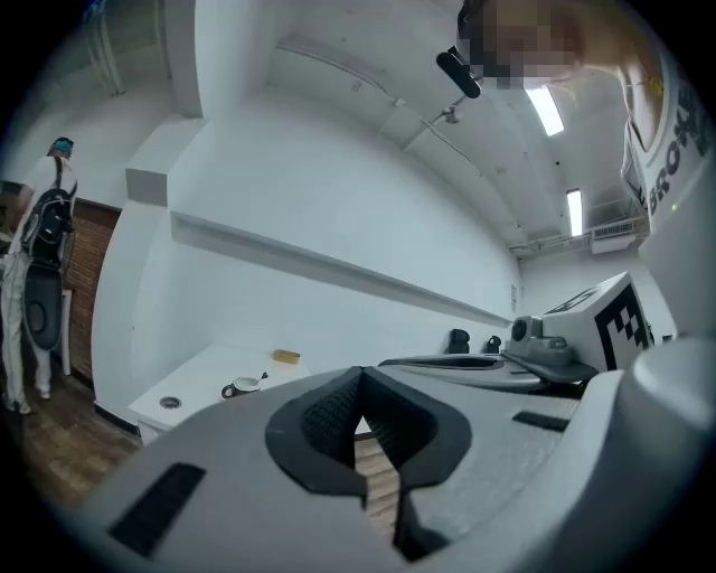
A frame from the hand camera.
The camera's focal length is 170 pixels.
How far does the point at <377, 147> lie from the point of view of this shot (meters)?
1.55
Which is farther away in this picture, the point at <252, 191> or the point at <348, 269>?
point at <348, 269>
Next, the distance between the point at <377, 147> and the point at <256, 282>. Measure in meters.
1.83
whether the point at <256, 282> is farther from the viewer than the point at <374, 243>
no
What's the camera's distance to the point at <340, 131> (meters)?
1.35
